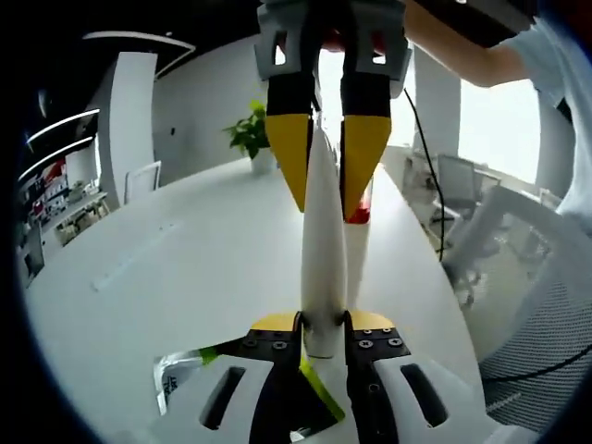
how much deeper in the frame is pixel x=160, y=203 than pixel x=390, y=327
Tell me briefly. -> Looks like 47.7 cm.
what is distance of pixel x=409, y=300 to the camera
Tell me briefly. -> Estimated at 21.7 cm.
Which is further off, pixel x=457, y=330 or pixel x=306, y=128? Answer in a sentence. -> My answer is pixel x=457, y=330.
